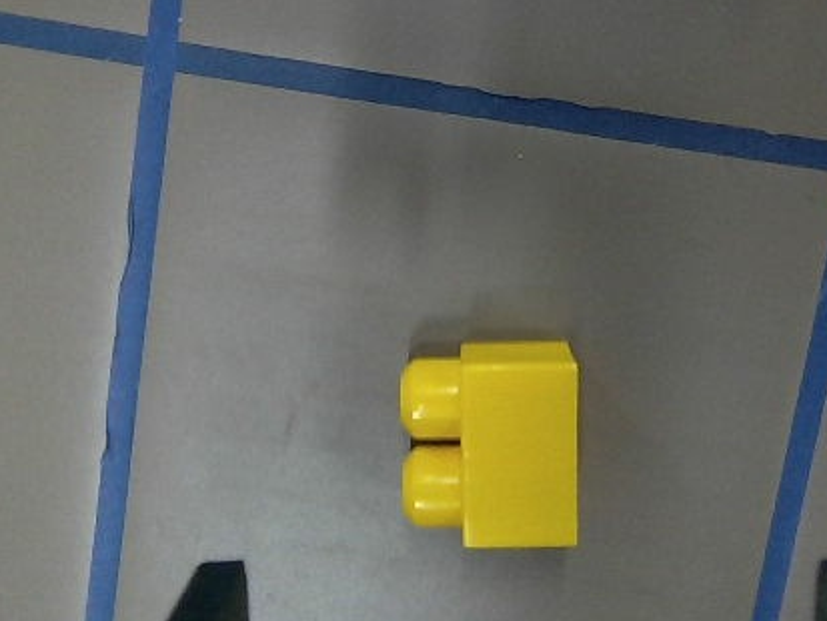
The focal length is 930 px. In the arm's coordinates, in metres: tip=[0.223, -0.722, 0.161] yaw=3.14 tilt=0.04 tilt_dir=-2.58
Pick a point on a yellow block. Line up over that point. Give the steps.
Yellow block: at (489, 409)
Going straight down, the gripper lands at: (496, 387)
Offset right in the picture ~ -0.002 m
Offset up in the picture ~ -0.007 m
Picture right, in the arm's axes = (cos(yaw), sin(yaw)) = (cos(3.14), sin(3.14)) = (-1.000, 0.002)
Picture up, in the arm's axes = (-sin(yaw), cos(yaw)) = (-0.002, -1.000)
Move = offset right * picture right + offset up * picture up = -0.002 * (-1.000, 0.002) + (-0.007) * (-0.002, -1.000) = (0.002, 0.007) m
Target = tip + move = (0.223, -0.722) + (0.002, 0.007) = (0.225, -0.715) m
Length of the move = sqrt(0.002**2 + 0.007**2) = 0.007 m
Already lined up (within 0.02 m)? 0.007 < 0.02, so yes
